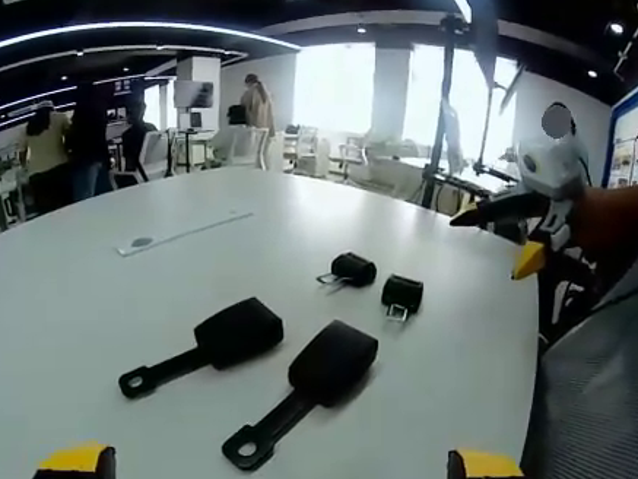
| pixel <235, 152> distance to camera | 268.8 cm |
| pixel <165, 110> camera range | 490.1 cm |
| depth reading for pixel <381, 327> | 32.2 cm |
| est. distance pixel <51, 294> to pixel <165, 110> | 577.3 cm |
